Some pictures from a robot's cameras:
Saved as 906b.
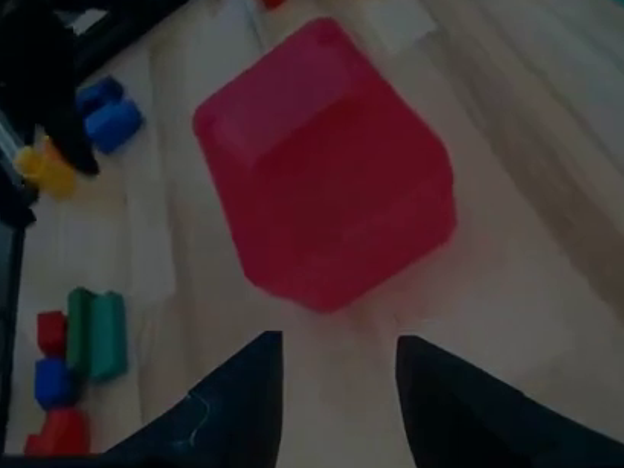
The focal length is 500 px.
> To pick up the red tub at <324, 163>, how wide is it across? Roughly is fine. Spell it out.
Thirteen centimetres.
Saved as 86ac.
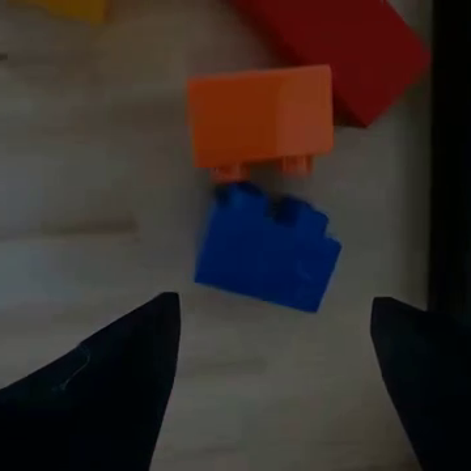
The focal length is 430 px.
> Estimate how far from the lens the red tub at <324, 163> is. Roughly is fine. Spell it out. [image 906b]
Thirty-eight centimetres.
